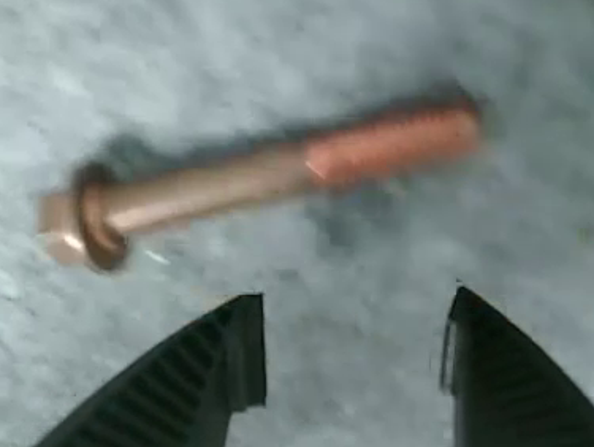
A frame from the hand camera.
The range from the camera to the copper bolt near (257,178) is 0.119 meters.
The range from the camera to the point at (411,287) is 0.138 meters.
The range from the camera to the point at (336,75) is 0.114 meters.
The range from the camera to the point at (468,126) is 0.106 meters.
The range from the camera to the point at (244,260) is 0.140 meters.
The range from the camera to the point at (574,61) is 0.107 meters.
